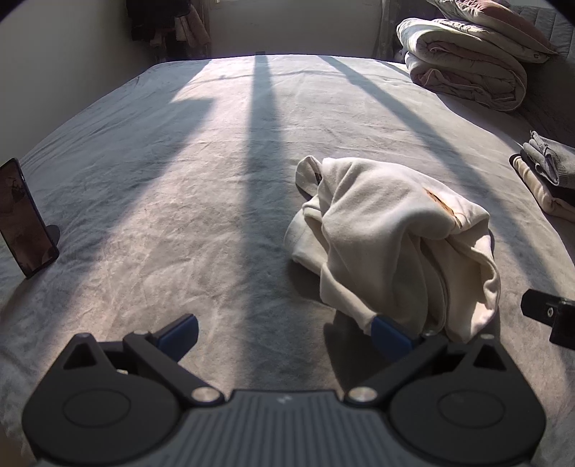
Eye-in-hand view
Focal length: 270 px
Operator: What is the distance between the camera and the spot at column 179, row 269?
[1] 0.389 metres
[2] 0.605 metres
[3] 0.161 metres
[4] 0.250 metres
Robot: [4]
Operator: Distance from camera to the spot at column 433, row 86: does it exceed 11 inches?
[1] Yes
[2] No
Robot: [1]
